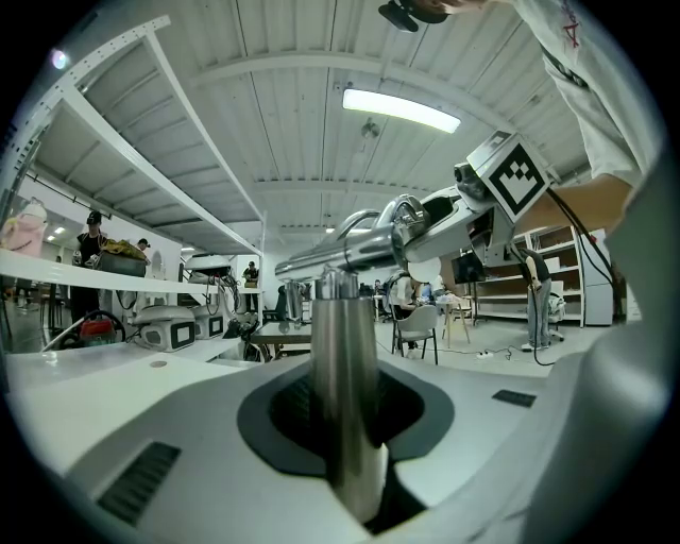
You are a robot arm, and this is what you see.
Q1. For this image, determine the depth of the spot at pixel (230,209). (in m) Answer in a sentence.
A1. It's about 1.41 m away.

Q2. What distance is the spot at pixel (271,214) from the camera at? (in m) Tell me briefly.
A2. Close to 3.50 m.

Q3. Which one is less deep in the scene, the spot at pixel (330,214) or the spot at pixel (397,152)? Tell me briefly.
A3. The spot at pixel (397,152).

